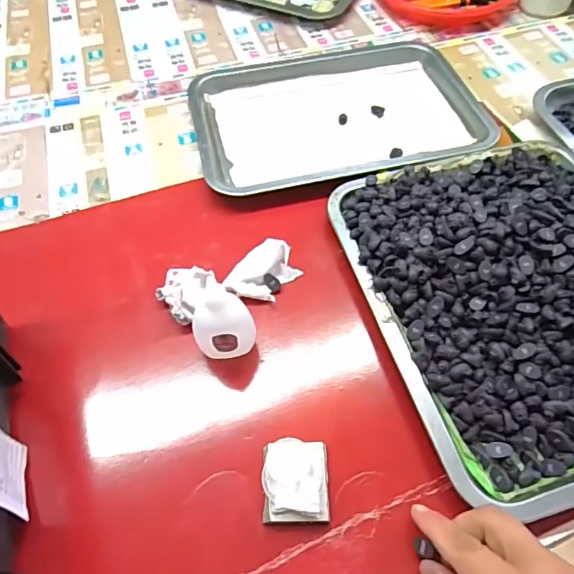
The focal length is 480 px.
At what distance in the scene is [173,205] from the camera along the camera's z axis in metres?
0.484

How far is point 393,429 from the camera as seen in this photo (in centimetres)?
35.5

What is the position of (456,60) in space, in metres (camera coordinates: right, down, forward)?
(0.216, -0.288, 0.611)

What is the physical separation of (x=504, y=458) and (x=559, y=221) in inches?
7.75

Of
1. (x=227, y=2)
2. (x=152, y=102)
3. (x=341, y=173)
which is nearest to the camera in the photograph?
(x=341, y=173)

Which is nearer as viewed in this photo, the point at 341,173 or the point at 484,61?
the point at 341,173

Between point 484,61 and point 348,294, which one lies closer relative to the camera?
point 348,294

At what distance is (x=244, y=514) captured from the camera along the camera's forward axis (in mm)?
319

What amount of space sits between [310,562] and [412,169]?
0.346 m

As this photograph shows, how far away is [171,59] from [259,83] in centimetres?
13.4

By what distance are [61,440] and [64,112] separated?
40.0 cm

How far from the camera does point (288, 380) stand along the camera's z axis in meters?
0.744

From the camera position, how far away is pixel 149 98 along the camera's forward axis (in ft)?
1.931

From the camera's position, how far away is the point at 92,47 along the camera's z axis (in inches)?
25.53

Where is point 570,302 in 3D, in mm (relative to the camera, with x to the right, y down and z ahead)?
(216, 12, 366)

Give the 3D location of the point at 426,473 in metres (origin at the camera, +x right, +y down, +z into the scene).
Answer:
(0.098, 0.131, 0.337)

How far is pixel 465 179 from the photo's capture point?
17.95 inches

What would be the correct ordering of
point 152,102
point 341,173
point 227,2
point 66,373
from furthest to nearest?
point 227,2 > point 152,102 > point 341,173 > point 66,373

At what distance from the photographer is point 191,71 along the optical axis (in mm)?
620

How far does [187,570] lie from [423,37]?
2.183ft

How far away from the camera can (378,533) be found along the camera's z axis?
31.0cm

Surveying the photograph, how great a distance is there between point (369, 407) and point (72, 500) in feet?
0.728

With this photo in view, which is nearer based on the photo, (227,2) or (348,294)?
(348,294)
